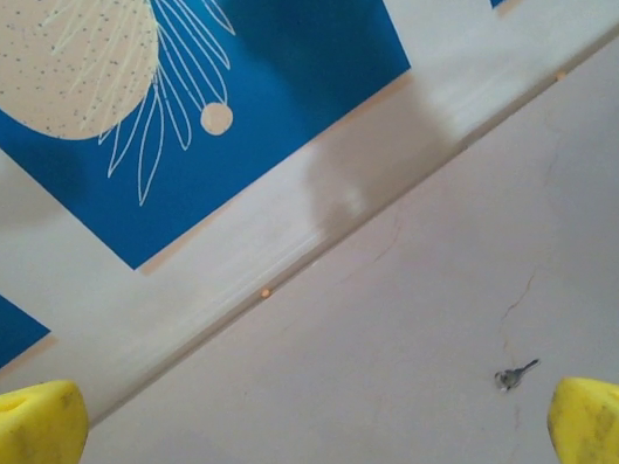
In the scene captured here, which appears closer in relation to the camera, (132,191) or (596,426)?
(596,426)

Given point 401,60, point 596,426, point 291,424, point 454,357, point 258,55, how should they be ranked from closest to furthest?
point 596,426
point 454,357
point 291,424
point 258,55
point 401,60

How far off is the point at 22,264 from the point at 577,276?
0.560m

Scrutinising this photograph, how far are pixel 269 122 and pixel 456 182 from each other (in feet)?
0.788

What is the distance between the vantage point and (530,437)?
32.9cm

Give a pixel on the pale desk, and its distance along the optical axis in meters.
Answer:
[401,304], 0.477 meters

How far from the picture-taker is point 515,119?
0.597 m

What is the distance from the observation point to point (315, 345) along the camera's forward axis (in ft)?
1.628

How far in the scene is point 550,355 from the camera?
0.363 m

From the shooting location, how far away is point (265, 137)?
53.5 centimetres

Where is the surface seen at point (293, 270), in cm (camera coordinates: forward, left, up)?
(61.5, 2.2, -5.1)

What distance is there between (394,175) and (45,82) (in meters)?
0.414

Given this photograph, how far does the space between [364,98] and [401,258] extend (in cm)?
19.8

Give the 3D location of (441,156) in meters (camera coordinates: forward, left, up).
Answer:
(0.624, -0.179, 0.103)

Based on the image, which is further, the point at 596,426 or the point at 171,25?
the point at 171,25

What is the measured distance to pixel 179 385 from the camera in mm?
564

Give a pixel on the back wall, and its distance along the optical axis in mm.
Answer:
[284, 59], 504 mm

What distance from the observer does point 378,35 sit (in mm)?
529

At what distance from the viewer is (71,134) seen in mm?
465
